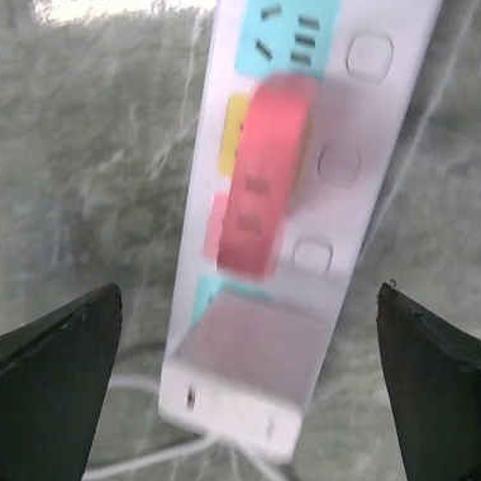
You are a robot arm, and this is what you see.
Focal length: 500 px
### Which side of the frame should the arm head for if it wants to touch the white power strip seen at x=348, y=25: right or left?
right

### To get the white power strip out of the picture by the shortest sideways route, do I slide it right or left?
right

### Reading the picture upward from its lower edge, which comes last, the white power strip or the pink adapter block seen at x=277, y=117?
the white power strip

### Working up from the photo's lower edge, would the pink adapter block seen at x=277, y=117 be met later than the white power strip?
no

